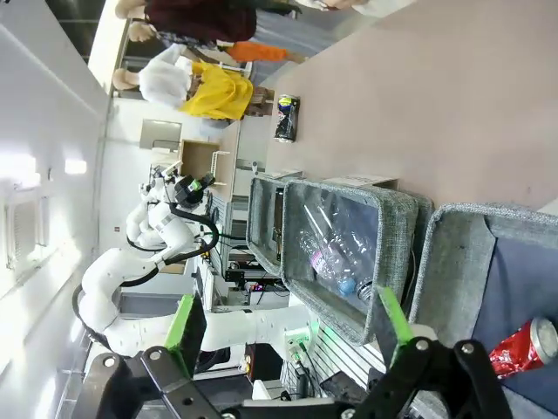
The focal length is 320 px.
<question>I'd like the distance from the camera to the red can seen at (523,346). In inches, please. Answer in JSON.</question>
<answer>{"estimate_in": 8.4}</answer>
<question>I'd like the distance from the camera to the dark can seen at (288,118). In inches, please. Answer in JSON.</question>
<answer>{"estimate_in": 33.6}</answer>
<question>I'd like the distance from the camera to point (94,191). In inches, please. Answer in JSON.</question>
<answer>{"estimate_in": 185.9}</answer>
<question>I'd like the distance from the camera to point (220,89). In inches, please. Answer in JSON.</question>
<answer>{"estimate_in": 92.1}</answer>
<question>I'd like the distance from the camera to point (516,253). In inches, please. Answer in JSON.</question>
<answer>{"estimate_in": 10.7}</answer>
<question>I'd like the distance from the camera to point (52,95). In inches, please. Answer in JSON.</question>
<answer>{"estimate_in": 99.7}</answer>
